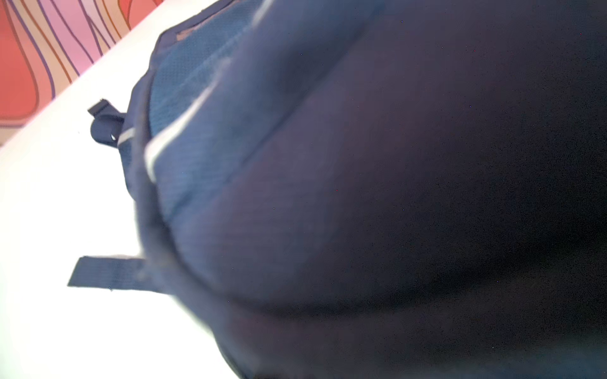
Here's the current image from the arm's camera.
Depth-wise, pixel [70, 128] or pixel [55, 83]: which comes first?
Pixel [70, 128]

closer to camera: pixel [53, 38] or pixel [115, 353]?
Pixel [115, 353]

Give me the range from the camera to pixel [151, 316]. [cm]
17.3 centimetres

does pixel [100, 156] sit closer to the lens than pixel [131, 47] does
Yes

